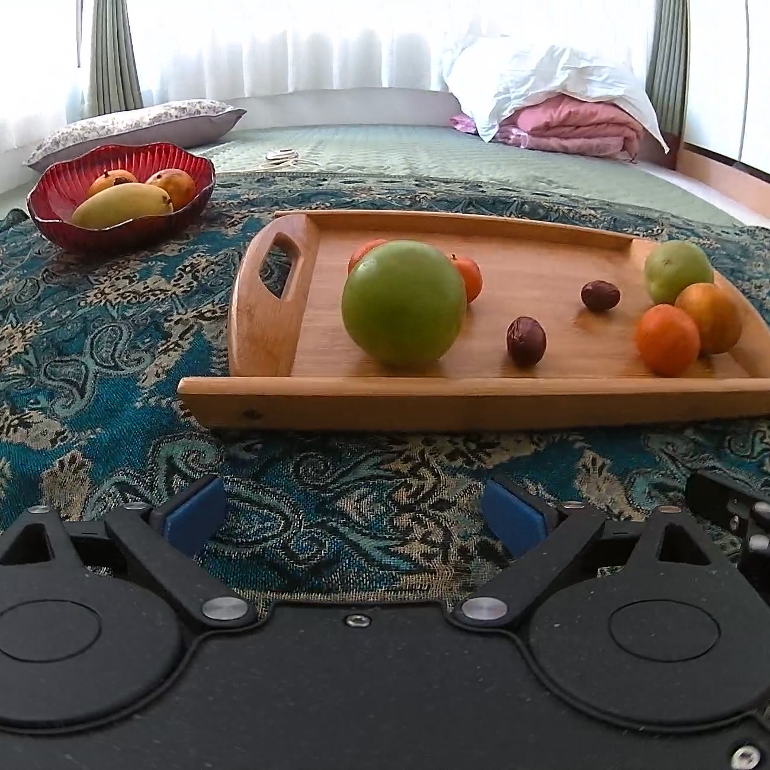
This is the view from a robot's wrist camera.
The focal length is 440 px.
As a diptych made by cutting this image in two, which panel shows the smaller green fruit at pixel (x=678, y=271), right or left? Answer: right
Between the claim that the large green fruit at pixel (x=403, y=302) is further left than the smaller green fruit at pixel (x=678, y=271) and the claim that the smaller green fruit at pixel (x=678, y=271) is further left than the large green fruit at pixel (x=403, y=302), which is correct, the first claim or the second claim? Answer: the first claim
